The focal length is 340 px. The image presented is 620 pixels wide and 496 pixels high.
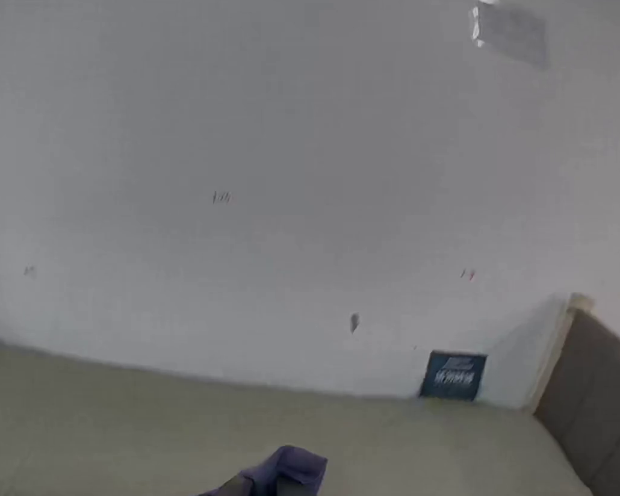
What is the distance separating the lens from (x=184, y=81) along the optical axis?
710mm

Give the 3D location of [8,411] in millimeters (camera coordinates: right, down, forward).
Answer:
(-718, 346, 525)

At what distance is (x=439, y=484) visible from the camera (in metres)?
0.56

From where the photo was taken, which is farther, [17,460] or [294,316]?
[294,316]

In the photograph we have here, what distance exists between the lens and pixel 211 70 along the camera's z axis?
0.71 metres

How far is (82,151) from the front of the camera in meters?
0.71

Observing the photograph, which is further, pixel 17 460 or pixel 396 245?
pixel 396 245

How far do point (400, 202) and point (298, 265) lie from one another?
28.0cm

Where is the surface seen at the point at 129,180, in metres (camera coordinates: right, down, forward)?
(-0.418, -0.178, 0.737)

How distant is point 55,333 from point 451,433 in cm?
113.8

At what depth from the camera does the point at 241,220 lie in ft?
2.54

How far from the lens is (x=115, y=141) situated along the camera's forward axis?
0.72 m

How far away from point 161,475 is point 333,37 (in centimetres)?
99.0

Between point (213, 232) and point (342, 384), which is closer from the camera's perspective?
point (213, 232)

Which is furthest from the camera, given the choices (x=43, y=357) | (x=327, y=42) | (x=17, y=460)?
(x=43, y=357)

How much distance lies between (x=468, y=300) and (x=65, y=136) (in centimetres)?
110.9

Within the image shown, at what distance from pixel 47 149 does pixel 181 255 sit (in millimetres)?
476

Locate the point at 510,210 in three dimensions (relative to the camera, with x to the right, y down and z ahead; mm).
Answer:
(516, -120, 806)

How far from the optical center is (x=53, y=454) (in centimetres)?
45.5

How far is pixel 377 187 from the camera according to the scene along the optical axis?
781 mm

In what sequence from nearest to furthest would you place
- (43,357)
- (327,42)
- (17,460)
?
(17,460) → (327,42) → (43,357)

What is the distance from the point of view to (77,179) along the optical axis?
723 millimetres

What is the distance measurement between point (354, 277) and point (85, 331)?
2.421 feet
